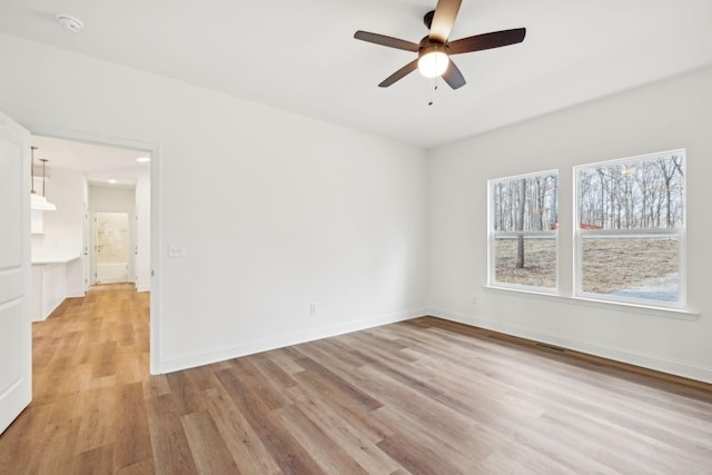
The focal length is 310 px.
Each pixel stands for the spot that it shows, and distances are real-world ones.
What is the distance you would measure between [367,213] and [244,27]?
8.95 feet

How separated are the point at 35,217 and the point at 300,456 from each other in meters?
7.42

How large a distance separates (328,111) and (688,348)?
14.3ft

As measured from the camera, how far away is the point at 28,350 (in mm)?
2379

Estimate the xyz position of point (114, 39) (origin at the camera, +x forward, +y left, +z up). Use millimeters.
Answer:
(2428, 1881, 1539)

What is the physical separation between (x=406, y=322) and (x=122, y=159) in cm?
599

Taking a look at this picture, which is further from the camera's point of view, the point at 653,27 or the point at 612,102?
the point at 612,102

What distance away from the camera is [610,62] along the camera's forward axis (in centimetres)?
271

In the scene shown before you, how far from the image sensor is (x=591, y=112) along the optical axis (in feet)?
11.4

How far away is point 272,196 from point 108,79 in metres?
1.74

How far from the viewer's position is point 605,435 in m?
2.03

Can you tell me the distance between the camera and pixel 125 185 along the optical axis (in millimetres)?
8883

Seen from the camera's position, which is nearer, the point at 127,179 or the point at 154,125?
the point at 154,125

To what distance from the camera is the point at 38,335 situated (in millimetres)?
4023

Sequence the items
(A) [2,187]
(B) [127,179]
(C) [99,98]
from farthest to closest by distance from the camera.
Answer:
(B) [127,179]
(C) [99,98]
(A) [2,187]

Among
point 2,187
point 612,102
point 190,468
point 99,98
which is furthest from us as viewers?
point 612,102

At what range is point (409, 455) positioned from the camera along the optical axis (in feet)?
6.06

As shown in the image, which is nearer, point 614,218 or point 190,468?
point 190,468

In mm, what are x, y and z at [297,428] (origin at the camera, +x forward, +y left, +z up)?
(2109, 394, -1292)

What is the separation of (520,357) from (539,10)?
3.14 m

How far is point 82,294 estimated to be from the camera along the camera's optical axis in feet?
22.3

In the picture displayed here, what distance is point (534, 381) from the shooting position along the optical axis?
9.25 ft

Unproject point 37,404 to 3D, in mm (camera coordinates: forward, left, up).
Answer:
(2369, 2418, -1266)
